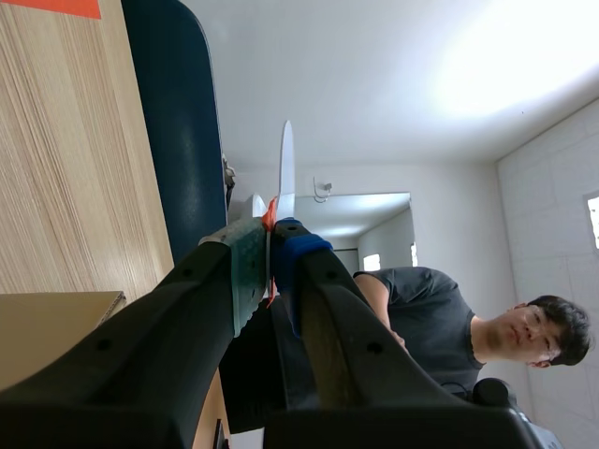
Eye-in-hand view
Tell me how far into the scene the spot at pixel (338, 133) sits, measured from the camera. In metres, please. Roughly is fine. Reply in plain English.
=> Estimated at 2.1 m.
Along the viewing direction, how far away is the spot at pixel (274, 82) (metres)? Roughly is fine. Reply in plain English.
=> Somewhere near 1.5 m.
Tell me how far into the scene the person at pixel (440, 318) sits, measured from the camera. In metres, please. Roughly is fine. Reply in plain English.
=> Its depth is about 1.1 m.
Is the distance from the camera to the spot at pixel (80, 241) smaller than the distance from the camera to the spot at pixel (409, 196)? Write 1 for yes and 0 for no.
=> 1
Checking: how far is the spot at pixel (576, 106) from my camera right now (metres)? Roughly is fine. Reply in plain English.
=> Somewhere near 1.8 m.
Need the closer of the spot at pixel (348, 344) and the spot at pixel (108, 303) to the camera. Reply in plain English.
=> The spot at pixel (348, 344) is nearer.
